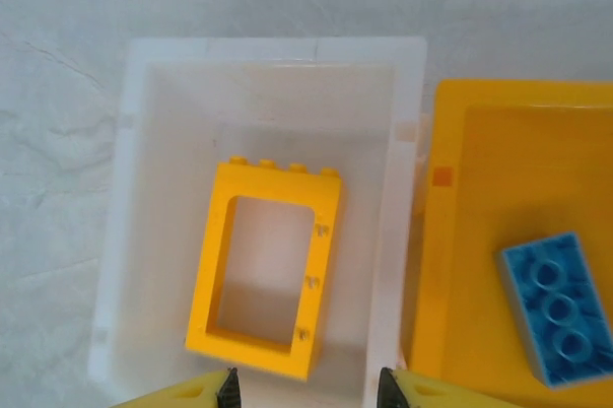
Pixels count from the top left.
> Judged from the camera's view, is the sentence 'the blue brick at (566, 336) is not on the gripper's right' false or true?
false
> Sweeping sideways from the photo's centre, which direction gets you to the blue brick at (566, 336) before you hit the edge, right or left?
right
